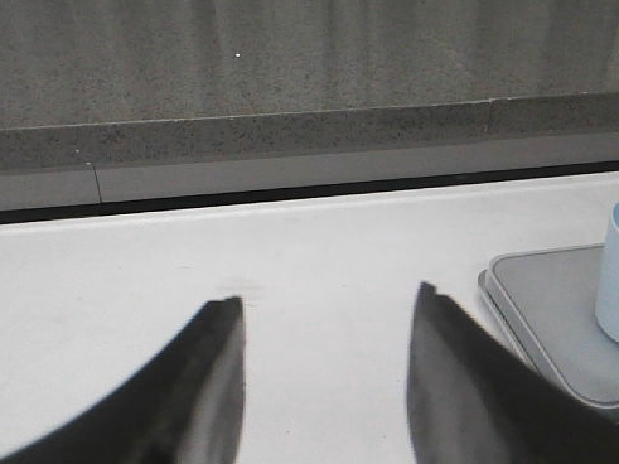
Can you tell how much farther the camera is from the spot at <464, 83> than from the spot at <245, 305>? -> 11.7 cm
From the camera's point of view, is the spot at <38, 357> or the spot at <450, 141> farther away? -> The spot at <450, 141>
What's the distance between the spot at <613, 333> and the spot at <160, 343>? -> 30.8 cm
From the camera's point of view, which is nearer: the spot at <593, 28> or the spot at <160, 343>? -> The spot at <160, 343>
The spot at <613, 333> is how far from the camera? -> 39.7 cm
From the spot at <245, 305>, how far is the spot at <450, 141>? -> 26.6 cm
